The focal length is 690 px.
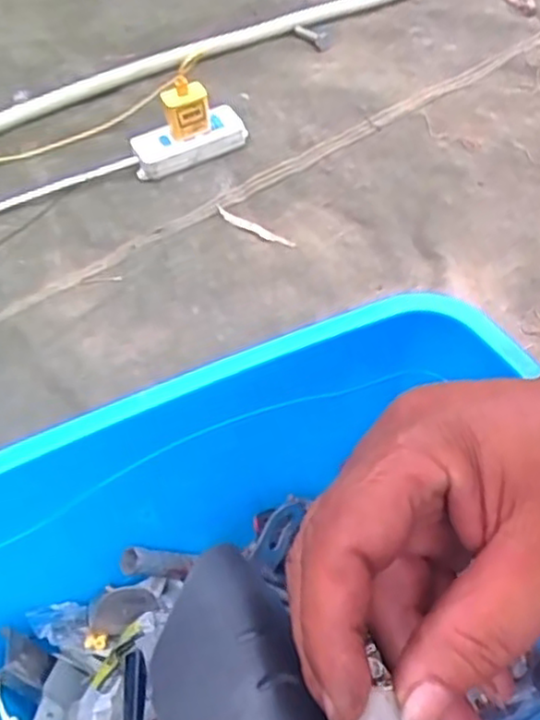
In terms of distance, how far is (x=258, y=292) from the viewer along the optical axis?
0.761 meters

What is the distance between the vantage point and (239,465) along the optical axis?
1.682 feet

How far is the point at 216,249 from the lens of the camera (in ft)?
2.623

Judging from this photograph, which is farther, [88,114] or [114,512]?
[88,114]

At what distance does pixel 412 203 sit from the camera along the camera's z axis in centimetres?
81.5

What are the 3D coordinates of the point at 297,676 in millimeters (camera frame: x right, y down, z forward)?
(8, 92, 191)

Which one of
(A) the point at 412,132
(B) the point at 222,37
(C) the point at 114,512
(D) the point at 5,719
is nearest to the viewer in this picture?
(D) the point at 5,719

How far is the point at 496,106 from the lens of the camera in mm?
929

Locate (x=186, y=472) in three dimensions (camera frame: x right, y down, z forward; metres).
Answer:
(-0.061, 0.084, 0.508)

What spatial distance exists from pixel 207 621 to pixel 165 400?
0.225 metres

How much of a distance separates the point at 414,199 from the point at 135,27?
0.530 meters

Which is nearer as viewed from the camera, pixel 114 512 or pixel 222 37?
pixel 114 512

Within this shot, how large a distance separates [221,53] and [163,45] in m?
0.081

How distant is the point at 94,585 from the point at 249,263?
0.409 m

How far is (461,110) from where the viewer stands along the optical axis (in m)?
0.926

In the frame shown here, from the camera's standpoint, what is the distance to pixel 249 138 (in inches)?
35.41

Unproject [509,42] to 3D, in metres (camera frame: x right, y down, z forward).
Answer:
(0.347, -0.453, 1.007)

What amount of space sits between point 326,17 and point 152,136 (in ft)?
1.176

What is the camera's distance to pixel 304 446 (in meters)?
0.519

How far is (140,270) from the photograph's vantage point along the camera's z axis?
78.5 centimetres

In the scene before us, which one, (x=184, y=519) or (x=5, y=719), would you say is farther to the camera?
(x=184, y=519)

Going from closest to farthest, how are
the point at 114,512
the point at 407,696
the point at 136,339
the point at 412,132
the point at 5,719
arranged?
the point at 407,696 < the point at 5,719 < the point at 114,512 < the point at 136,339 < the point at 412,132

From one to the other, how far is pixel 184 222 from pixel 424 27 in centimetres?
50.7
